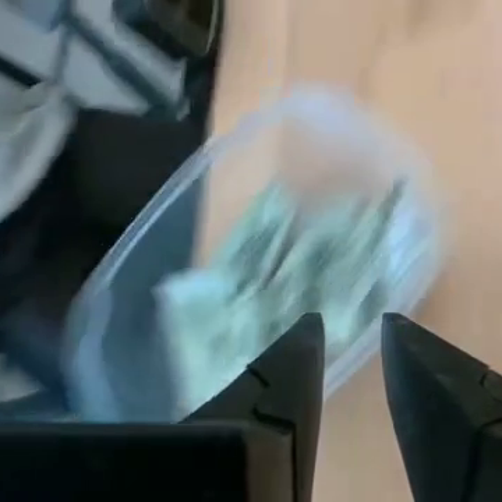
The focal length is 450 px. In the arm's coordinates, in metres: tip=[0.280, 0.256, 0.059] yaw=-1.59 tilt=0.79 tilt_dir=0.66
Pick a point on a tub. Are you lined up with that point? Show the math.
Tub: at (413, 262)
Going straight down, the gripper lands at: (428, 339)
Error right in the image ~ -0.003 m
Error up in the image ~ 0.027 m
Image right, in the arm's axes = (cos(yaw), sin(yaw)) = (cos(-1.59), sin(-1.59)) = (-0.019, -1.000)
Image up, in the arm's axes = (-sin(yaw), cos(yaw)) = (1.000, -0.019)
Move = error right * image right + error up * image up = -0.003 * (-0.019, -1.000) + 0.027 * (1.000, -0.019) = (0.027, 0.002) m
New position = tip + move = (0.280, 0.256) + (0.027, 0.002) = (0.307, 0.258) m
Length of the move = sqrt(0.027**2 + 0.002**2) = 0.027 m
Lined up (within 0.02 m)? 0.027 >= 0.02, so no
